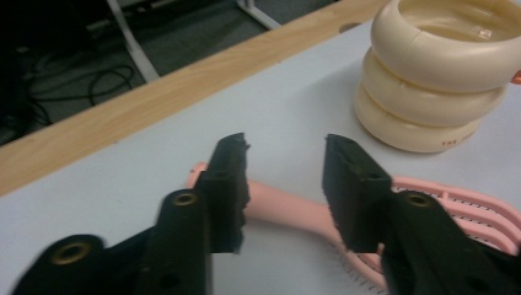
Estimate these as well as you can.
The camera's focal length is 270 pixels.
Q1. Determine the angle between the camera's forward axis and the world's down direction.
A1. 38°

